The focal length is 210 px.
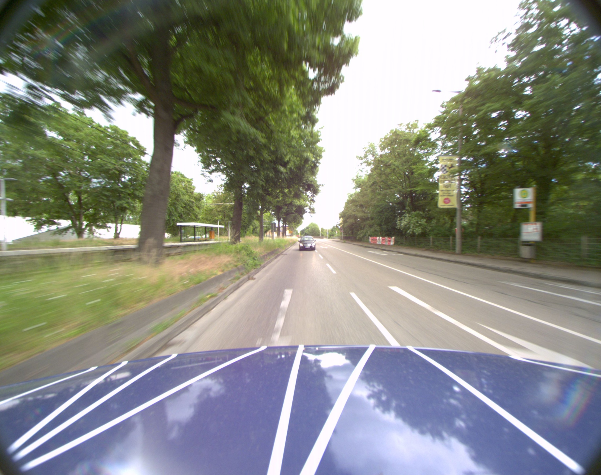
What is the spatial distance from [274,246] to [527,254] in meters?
15.7

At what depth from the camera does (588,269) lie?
816 centimetres

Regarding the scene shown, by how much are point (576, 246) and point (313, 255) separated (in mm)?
13916

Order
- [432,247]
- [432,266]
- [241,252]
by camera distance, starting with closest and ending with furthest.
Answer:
[241,252] → [432,266] → [432,247]

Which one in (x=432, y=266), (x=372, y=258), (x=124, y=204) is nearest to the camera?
(x=432, y=266)

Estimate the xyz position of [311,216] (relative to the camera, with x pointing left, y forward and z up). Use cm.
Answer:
(-199, 4183, 463)

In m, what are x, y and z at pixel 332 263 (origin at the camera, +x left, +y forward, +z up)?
(-1.81, 12.40, -1.38)

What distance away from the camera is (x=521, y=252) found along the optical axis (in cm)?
1070

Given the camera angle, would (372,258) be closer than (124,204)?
Yes

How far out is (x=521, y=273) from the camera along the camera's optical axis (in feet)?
28.0

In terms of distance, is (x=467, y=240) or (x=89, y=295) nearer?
(x=89, y=295)

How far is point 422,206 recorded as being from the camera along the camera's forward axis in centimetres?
2506

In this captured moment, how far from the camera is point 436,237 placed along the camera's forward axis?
59.8 feet

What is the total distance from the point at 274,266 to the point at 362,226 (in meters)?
29.2

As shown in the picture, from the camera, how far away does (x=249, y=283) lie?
775cm

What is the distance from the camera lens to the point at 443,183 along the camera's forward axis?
14727mm

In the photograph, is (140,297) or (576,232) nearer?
(140,297)

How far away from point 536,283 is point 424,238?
14.7m

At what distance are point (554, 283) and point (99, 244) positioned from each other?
28.3m

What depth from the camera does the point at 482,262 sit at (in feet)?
37.2

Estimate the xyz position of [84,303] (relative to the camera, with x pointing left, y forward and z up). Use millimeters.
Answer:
(3124, 3039, -909)

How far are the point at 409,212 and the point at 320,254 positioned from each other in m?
12.5

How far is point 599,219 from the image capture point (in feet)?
27.3
